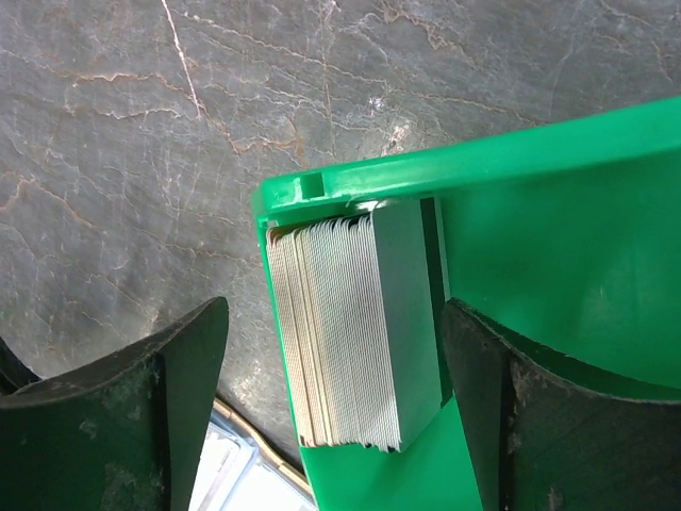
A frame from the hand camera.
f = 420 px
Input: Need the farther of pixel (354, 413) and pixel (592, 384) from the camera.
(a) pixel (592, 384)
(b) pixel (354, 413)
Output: (b) pixel (354, 413)
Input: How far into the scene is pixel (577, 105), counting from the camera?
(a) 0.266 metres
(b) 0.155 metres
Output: (b) 0.155 metres
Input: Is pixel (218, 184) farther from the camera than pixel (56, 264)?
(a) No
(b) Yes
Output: (a) No
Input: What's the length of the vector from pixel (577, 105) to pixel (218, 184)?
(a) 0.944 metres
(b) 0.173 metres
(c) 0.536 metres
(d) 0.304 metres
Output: (b) 0.173 metres
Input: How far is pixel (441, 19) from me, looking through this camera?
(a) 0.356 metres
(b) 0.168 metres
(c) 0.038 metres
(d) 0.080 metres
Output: (b) 0.168 metres
